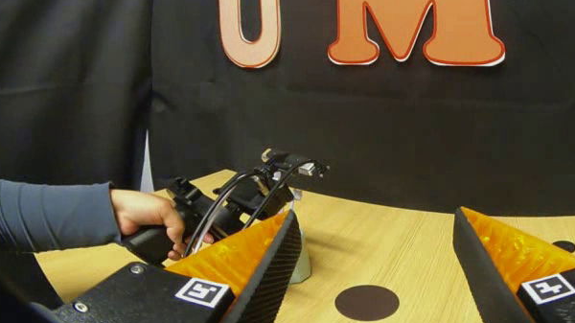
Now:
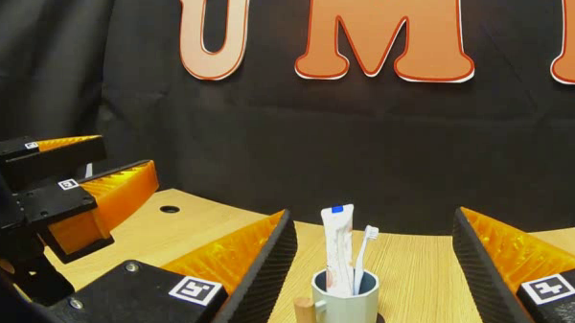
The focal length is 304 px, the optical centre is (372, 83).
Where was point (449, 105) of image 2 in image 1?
[482, 89]
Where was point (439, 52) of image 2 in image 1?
[468, 34]
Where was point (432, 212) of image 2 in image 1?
[465, 195]
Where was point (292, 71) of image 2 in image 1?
[326, 57]
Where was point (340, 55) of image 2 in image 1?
[370, 40]
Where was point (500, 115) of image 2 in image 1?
[533, 100]
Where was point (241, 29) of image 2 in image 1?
[274, 18]
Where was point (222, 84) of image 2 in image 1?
[264, 72]
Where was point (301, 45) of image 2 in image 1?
[332, 32]
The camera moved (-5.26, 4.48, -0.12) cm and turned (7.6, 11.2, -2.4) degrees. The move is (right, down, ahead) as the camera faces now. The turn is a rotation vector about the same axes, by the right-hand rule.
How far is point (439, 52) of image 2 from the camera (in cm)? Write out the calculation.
In image 1: (468, 34)
Lens distortion: too large to triangulate
Estimated depth ≈ 54.0 cm
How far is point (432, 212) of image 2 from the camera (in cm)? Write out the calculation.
In image 1: (465, 195)
Lens distortion: too large to triangulate
Estimated depth ≈ 56.2 cm
